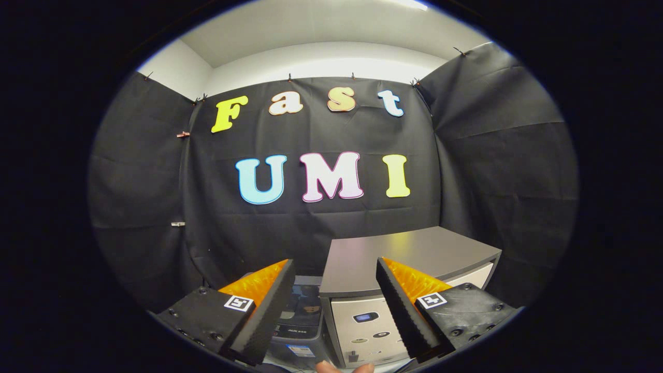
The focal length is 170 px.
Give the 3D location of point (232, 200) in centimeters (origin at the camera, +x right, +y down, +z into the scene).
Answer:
(-56.4, 4.2, 79.4)

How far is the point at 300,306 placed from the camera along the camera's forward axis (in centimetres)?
43.6

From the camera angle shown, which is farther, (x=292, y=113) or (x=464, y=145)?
(x=292, y=113)

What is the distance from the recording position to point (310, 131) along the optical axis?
860 mm

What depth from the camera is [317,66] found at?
0.951 m

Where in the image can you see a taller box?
(362, 324)

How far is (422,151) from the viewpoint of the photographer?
34.70 inches

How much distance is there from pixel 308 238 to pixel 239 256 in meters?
0.424

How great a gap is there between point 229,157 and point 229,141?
0.124 metres

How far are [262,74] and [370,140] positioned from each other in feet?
3.557

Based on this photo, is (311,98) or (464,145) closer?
(464,145)

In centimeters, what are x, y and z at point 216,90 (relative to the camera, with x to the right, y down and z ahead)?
(-104.7, -102.1, 90.6)

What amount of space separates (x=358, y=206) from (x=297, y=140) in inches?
20.24

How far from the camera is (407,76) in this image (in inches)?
38.96

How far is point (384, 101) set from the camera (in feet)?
2.986

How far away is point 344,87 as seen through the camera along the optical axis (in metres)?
0.905

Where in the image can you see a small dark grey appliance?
(300, 324)

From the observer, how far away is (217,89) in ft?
2.980

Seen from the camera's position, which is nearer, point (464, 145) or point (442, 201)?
point (464, 145)
